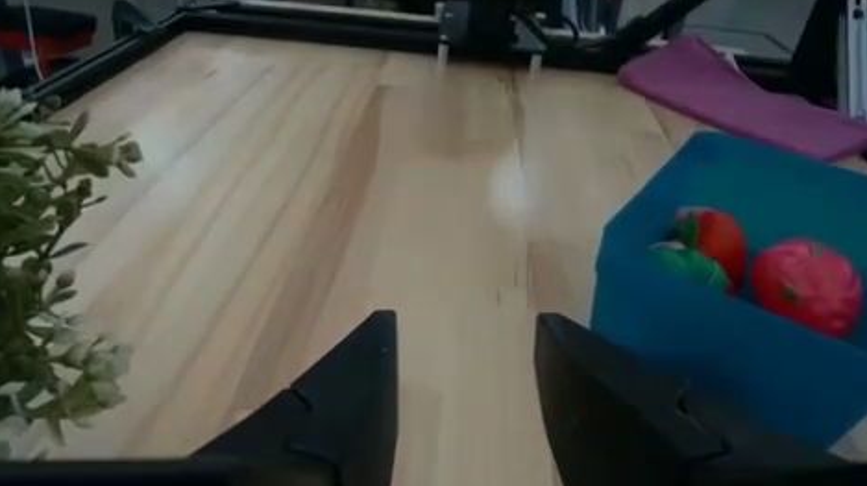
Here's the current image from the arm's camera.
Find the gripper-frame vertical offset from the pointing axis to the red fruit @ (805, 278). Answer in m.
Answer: It's 0.05m down in the gripper's frame.
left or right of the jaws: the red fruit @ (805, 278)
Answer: From what I can see, right.
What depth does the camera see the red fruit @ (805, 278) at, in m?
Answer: 0.25m from the camera.
